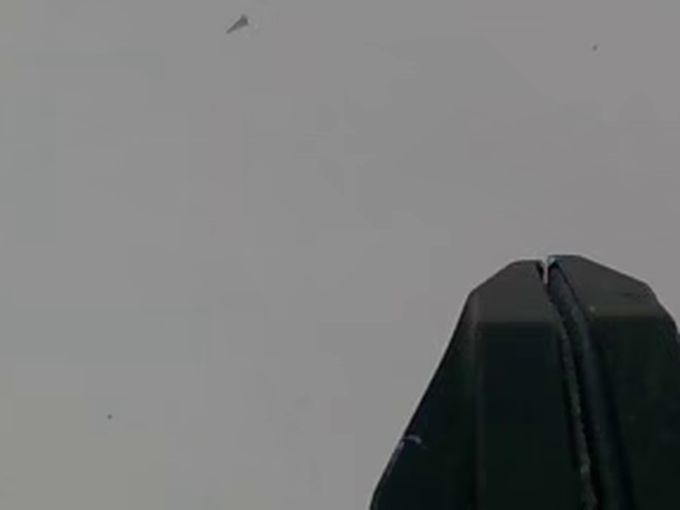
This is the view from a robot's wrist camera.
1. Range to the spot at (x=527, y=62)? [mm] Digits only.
205
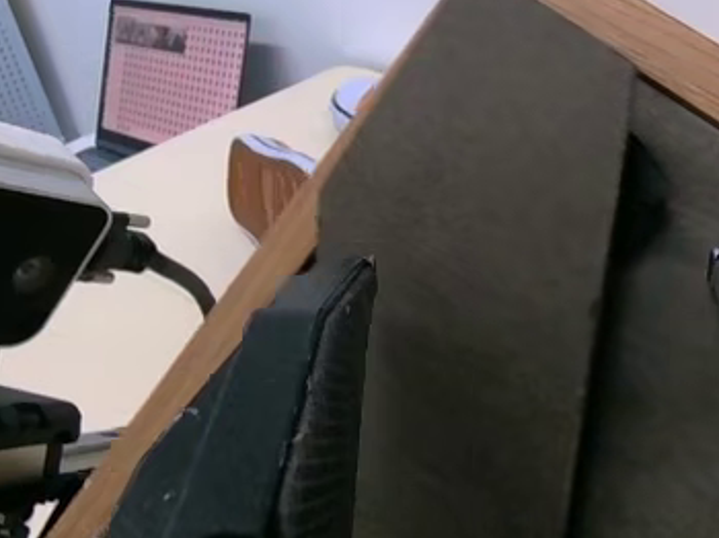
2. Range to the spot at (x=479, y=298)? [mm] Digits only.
114
